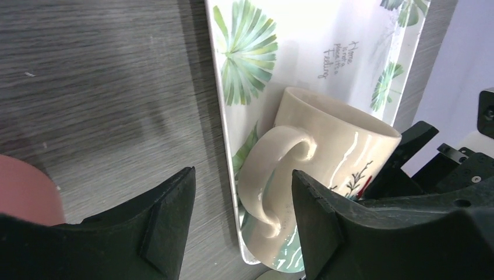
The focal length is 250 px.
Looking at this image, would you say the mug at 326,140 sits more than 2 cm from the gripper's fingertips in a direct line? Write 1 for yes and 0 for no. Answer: 1
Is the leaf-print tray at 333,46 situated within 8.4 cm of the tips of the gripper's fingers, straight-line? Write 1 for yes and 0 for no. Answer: 0
